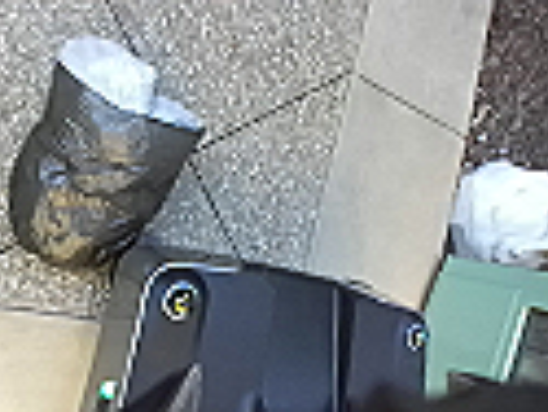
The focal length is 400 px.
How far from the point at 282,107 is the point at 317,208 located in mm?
290

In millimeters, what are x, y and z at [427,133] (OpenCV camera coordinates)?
(523, -248, 1387)

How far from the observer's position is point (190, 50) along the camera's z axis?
35.61 inches

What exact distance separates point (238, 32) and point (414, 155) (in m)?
0.717

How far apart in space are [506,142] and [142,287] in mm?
1458

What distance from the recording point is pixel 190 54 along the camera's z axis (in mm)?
905

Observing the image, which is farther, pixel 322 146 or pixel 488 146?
pixel 488 146

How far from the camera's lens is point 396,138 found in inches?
51.02

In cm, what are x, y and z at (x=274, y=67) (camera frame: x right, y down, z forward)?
(-0.1, -35.4, 102.0)

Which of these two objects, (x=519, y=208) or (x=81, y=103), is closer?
(x=81, y=103)

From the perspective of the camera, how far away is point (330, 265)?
1.131m

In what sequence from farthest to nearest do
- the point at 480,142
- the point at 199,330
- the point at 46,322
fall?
the point at 480,142 → the point at 46,322 → the point at 199,330

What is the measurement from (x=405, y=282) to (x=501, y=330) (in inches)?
11.76

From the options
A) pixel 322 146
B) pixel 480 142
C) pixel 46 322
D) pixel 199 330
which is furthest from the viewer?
pixel 480 142

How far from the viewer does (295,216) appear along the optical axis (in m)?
1.065

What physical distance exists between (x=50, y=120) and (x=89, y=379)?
1.504ft

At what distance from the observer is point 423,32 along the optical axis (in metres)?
1.311

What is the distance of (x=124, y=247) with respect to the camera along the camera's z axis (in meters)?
0.783

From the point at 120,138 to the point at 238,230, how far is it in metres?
0.415

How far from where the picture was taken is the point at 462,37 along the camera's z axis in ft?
4.707

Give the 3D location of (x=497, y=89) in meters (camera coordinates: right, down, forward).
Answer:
(0.816, -0.426, 1.498)

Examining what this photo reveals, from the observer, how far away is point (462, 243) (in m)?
1.340

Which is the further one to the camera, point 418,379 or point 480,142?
point 480,142
